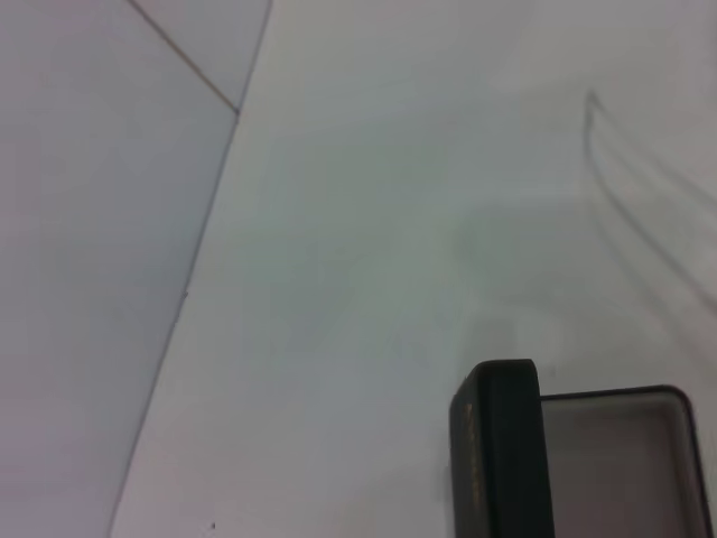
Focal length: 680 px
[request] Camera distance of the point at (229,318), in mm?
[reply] 403mm.
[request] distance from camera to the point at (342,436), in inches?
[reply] 13.2in.
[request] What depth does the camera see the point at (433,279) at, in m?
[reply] 0.352m.
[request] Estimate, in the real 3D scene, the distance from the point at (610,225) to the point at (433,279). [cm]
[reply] 8.8cm.
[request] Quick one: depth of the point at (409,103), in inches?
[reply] 16.3in.
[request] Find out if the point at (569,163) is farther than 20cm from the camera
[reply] Yes.
